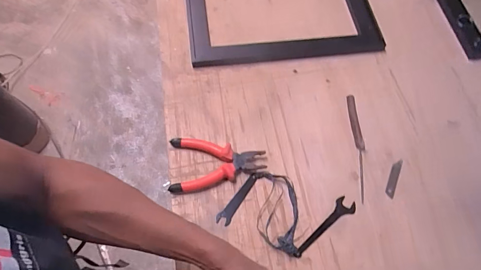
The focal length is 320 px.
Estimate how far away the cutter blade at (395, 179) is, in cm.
63.9
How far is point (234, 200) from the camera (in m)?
0.61
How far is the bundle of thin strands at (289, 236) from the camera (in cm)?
60.3
